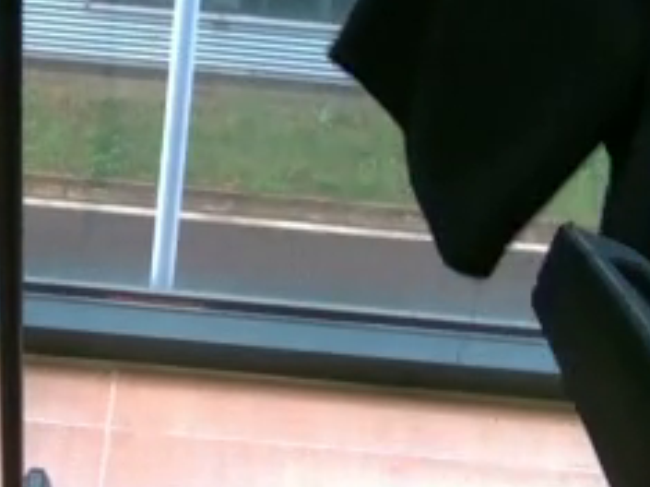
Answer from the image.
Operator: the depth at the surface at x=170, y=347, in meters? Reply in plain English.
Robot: It's 1.41 m away.
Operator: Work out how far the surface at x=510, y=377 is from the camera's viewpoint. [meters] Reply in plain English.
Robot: About 1.50 m from the camera.
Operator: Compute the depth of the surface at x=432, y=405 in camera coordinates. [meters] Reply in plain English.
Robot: It's about 1.50 m away.
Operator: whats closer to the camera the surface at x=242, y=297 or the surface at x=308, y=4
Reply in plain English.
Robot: It's the surface at x=308, y=4.
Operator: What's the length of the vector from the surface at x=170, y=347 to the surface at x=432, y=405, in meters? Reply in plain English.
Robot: Roughly 0.43 m.
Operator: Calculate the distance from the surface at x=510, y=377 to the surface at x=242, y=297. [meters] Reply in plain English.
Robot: The distance is about 0.44 m.
